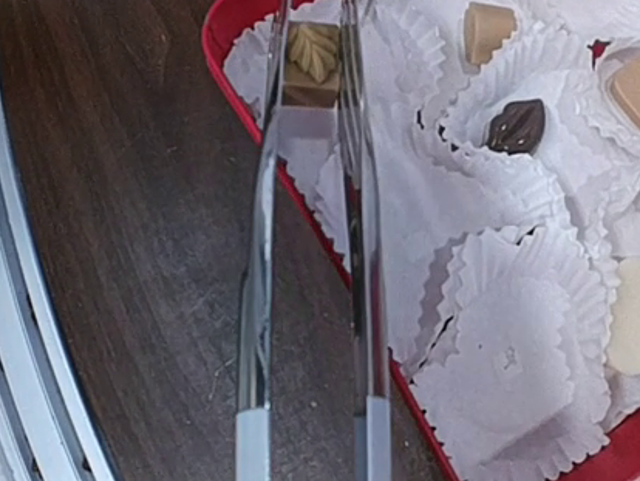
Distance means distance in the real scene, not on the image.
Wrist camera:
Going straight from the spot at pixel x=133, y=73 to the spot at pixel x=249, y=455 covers 19.9 cm.
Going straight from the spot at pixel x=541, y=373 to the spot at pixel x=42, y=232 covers 21.7 cm.
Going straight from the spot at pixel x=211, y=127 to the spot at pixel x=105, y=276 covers 7.7 cm.
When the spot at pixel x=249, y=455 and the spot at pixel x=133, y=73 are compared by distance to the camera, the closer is the spot at pixel x=249, y=455.
